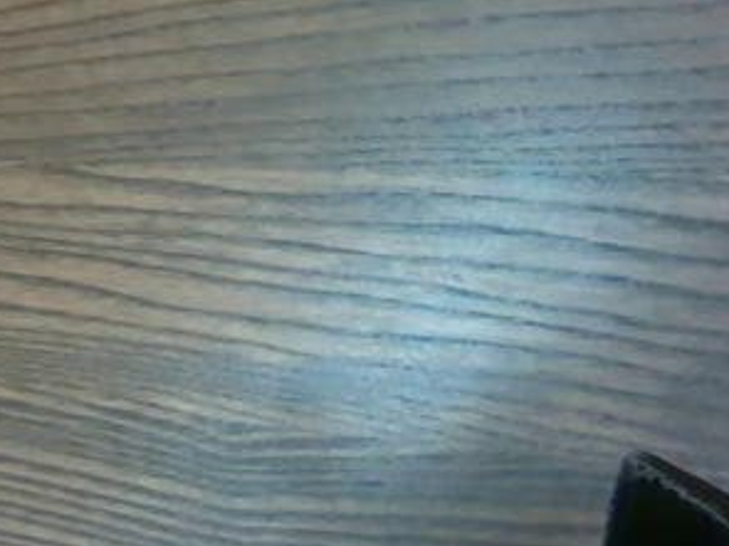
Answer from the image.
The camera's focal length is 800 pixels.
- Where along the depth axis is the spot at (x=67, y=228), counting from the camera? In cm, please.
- That's 23.9 centimetres.
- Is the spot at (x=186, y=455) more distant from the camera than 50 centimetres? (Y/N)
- N
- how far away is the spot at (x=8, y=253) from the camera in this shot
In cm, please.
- About 24.1 centimetres from the camera.
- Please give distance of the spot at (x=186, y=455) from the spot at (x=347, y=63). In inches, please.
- About 4.8 inches, straight-line.
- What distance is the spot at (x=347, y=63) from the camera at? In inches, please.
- I'd say 9.3 inches.
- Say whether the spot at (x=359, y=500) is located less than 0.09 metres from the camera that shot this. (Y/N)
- N
